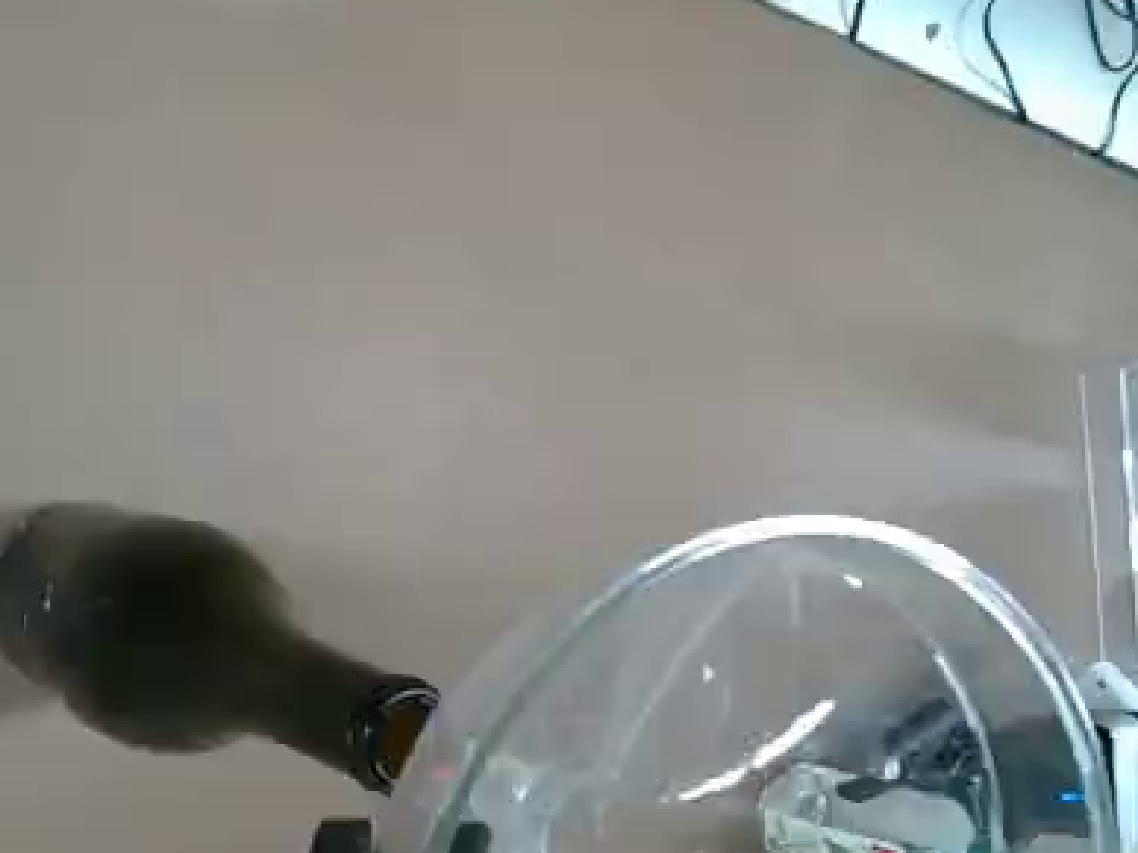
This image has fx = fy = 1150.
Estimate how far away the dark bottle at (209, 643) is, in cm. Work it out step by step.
Real size: about 7.1 cm
Endpoints: (155, 747), (255, 557)
Size in the image = sqrt((255 - 155)^2 + (747 - 557)^2) = 215 px
Distance from the camera = focal length * real size / size in the image = 1150 * 7.1 / 215 = 38.0 cm
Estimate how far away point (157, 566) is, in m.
0.388
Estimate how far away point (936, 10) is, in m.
0.835
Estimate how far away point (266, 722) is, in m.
0.321
